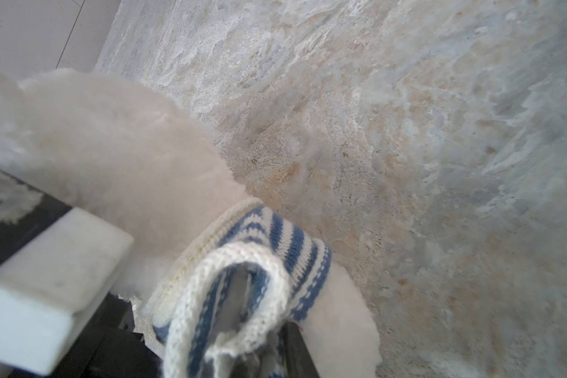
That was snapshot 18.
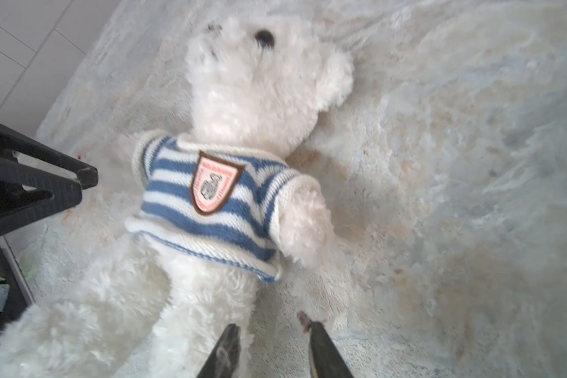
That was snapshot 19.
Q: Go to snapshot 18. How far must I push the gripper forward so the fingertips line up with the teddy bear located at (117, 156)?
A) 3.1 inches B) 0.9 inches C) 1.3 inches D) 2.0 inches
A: B
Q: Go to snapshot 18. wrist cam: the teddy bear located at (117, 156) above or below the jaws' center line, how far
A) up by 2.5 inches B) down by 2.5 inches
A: A
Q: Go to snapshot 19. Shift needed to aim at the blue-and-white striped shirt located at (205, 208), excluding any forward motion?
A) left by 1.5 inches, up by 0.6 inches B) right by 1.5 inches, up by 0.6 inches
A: A
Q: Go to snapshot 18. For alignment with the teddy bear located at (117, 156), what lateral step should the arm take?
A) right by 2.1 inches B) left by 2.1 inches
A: B
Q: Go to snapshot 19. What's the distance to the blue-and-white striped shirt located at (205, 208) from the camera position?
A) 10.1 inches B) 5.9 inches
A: B
